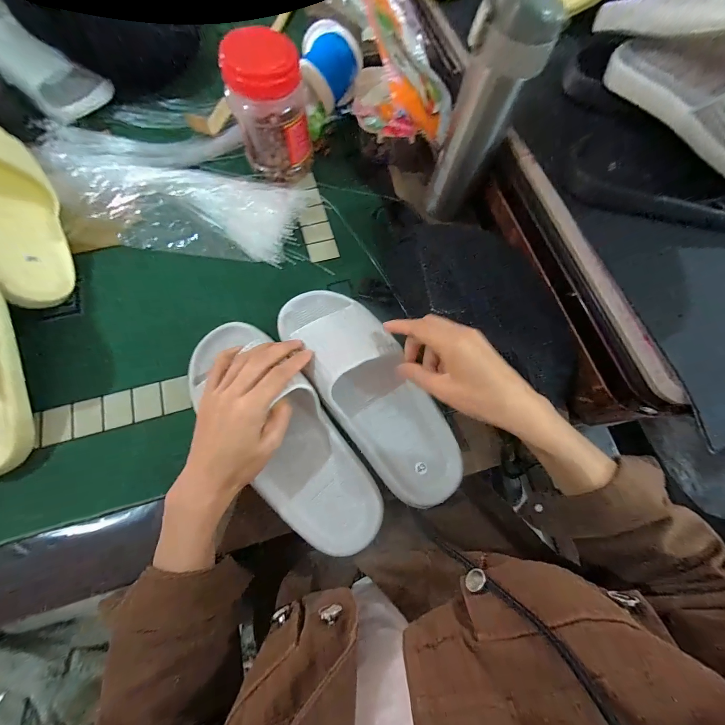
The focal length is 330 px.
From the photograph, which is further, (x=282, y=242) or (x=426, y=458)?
(x=282, y=242)

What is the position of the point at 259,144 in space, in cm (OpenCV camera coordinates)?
(-13.6, -28.7, 42.9)

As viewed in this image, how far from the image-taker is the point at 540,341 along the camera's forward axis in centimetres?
39.9

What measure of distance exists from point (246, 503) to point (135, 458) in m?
0.139

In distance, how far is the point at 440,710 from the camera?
0.521 ft

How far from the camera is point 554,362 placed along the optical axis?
38.8 centimetres

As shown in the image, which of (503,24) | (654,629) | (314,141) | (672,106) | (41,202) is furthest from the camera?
(314,141)

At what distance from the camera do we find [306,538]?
1.017 feet

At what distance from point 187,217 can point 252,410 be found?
31.2 centimetres

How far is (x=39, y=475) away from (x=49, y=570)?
0.094 m

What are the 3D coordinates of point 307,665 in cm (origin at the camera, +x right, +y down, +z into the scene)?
(-3.4, 19.1, 20.5)

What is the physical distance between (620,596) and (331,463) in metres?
0.241

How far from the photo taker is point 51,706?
1.643 feet

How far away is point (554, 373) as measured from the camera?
0.391 meters

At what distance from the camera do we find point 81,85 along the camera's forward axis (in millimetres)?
488

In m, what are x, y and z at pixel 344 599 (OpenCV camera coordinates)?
(-0.013, 0.175, 0.241)

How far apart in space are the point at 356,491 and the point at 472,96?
1.356 feet

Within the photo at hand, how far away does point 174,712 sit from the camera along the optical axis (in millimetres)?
226

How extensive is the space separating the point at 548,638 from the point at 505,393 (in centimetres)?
15.5

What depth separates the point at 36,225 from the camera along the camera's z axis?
1.239 feet

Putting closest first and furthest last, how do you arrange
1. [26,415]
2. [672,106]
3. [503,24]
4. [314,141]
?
[503,24] < [672,106] < [26,415] < [314,141]

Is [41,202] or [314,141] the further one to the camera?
[314,141]

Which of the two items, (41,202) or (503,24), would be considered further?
(41,202)
